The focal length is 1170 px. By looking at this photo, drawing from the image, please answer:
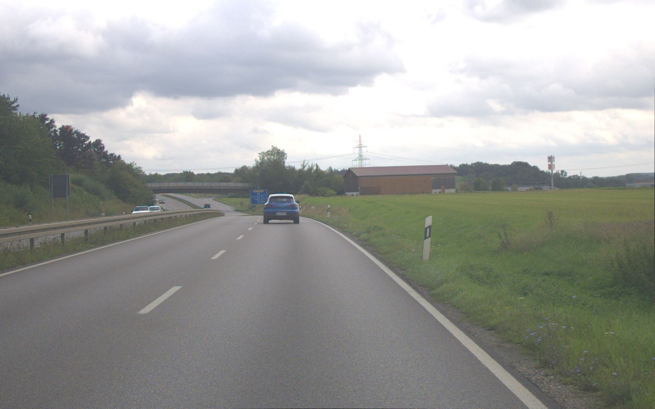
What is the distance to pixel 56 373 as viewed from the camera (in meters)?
9.78

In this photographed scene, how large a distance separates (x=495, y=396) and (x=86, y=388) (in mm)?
3111

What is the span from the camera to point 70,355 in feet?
35.6

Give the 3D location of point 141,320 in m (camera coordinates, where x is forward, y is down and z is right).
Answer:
(13.79, 1.41, -2.17)

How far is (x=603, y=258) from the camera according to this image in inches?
863

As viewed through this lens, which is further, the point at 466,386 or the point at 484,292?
the point at 484,292

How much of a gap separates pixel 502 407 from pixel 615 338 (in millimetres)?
2971

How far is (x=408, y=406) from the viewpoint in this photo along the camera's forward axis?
8.28 m

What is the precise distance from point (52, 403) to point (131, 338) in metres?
3.67

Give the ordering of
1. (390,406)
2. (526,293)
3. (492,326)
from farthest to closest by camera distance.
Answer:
(526,293) → (492,326) → (390,406)

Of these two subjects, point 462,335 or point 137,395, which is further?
point 462,335

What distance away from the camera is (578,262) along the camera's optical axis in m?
22.7

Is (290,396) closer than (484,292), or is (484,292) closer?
(290,396)

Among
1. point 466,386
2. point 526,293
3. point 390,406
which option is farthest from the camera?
point 526,293

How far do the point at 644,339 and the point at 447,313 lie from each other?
3.72 metres

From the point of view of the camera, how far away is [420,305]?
15.6 metres

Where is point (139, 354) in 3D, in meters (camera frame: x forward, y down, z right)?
(10.83, 1.42, -1.72)

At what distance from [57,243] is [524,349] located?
68.8 ft

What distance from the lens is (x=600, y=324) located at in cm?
1262

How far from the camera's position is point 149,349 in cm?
1105

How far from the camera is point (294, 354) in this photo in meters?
10.8

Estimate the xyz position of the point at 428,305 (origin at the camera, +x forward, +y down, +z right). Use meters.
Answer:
(15.50, 1.38, 1.37)

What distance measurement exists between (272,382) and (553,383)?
2.28 metres
